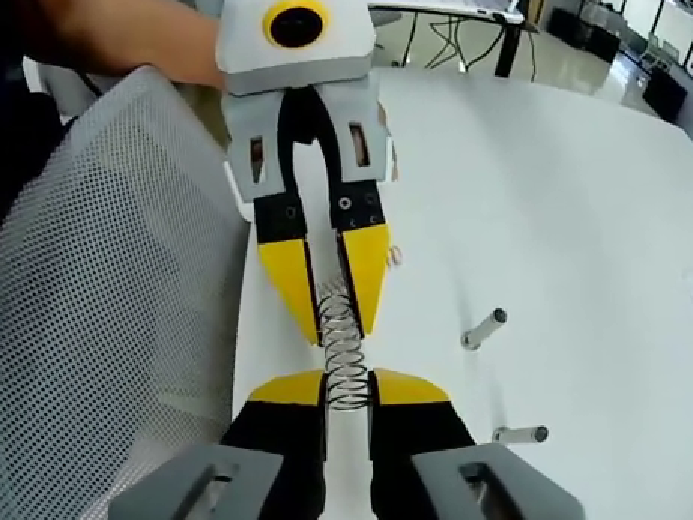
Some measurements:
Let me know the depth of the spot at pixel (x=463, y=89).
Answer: 44.9 centimetres
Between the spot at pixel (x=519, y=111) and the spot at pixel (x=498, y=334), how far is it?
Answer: 38.4 centimetres
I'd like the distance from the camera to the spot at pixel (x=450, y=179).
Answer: 33.4 centimetres
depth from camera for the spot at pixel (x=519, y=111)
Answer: 42.4 centimetres
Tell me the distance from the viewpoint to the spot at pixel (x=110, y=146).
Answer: 17.0 centimetres
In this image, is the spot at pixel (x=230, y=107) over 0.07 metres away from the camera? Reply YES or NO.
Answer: YES
